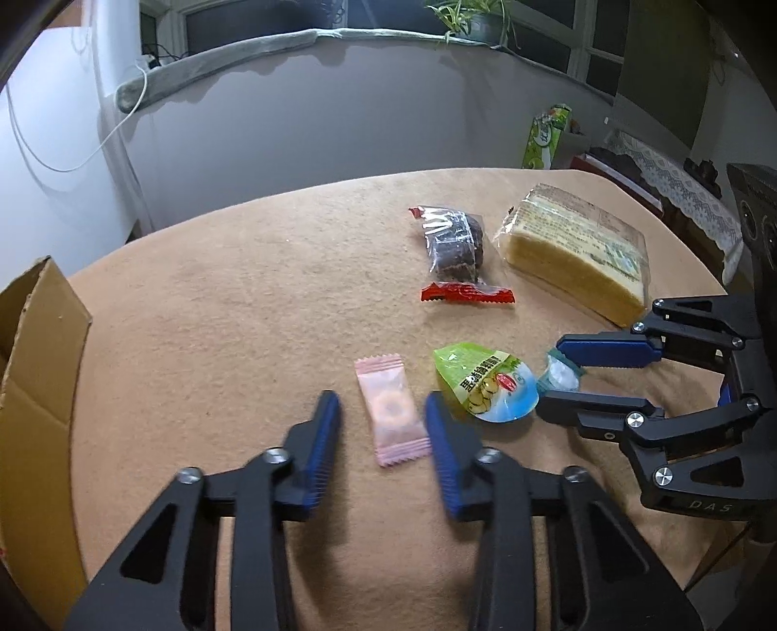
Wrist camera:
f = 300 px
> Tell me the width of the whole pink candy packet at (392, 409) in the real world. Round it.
2 centimeters
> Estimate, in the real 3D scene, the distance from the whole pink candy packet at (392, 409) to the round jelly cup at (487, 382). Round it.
4 centimeters
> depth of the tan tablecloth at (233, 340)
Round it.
14 centimeters
